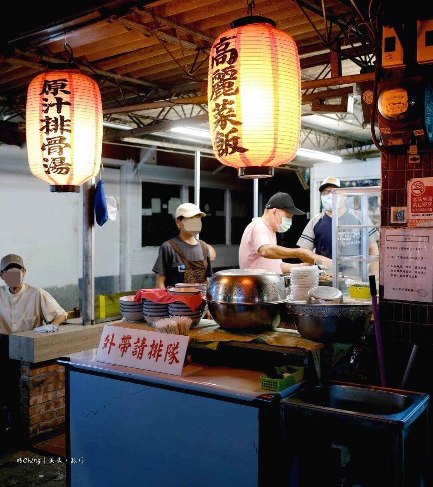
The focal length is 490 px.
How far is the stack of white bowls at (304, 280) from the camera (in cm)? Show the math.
Endpoints: (304, 265), (304, 301)
Real size ≈ 30.7 cm
Size in pixels = 301 - 265 = 36 px
Distance from the camera = focal length * real size / size in pixels = 490 * 30.7 / 36 = 417.9 cm
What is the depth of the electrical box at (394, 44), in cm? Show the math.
Endpoints: (388, 26), (392, 68)
Real size ≈ 28.8 cm
Size in pixels = sqrt((392 - 388)^2 + (68 - 26)^2) = 42 px
Distance from the camera = focal length * real size / size in pixels = 490 * 28.8 / 42 = 336.0 cm
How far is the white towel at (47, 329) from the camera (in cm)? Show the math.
Endpoints: (32, 330), (59, 327)
Real size ≈ 33.6 cm
Size in pixels = sqrt((59 - 32)^2 + (330 - 327)^2) = 27 px
Distance from the camera = focal length * real size / size in pixels = 490 * 33.6 / 27 = 609.8 cm
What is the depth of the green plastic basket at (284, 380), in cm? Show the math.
Endpoints: (260, 385), (304, 369)
Real size ≈ 28.9 cm
Size in pixels = sqrt((304 - 260)^2 + (385 - 369)^2) = 47 px
Distance from the camera = focal length * real size / size in pixels = 490 * 28.9 / 47 = 301.3 cm
